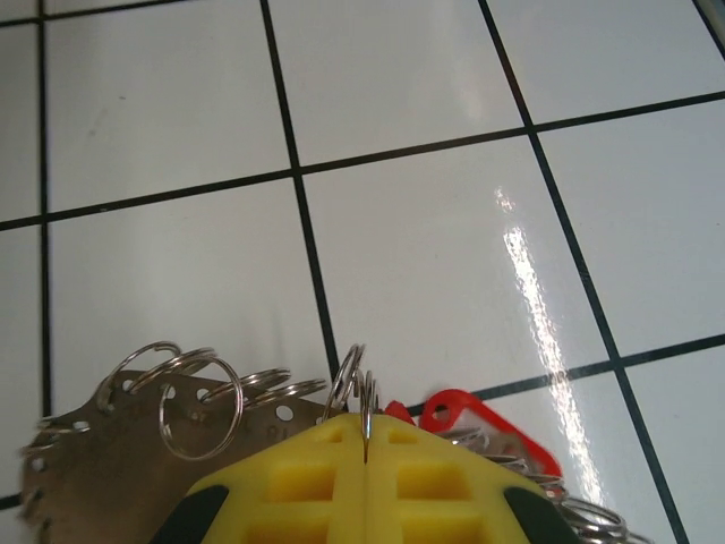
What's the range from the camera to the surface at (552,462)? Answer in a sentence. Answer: Along the camera's viewing axis, the surface at (552,462) is 0.150m out.
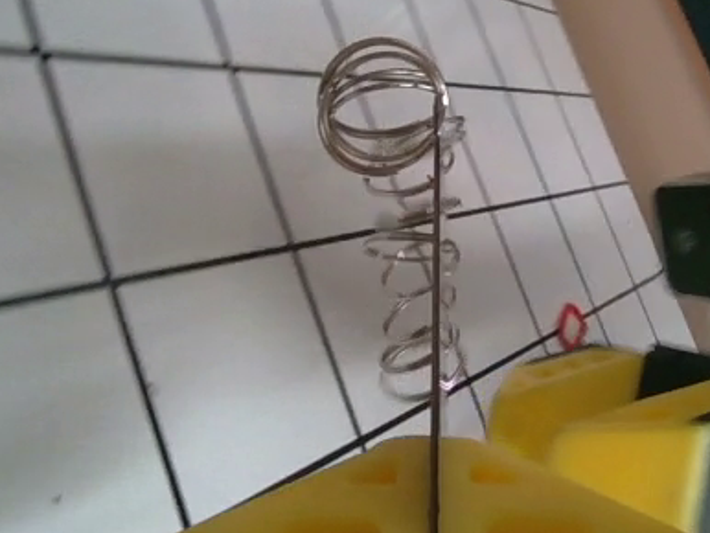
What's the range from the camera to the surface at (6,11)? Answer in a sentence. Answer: Along the camera's viewing axis, the surface at (6,11) is 0.299m out.
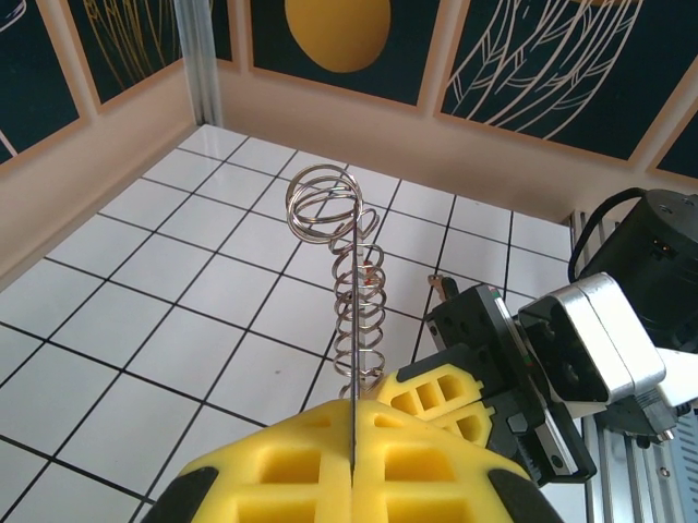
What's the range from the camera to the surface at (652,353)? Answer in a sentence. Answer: Along the camera's viewing axis, the surface at (652,353) is 0.147m out.
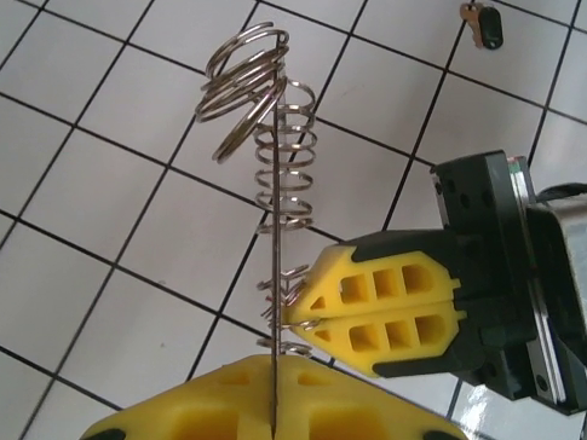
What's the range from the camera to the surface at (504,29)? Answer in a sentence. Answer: Along the camera's viewing axis, the surface at (504,29) is 0.484m out.
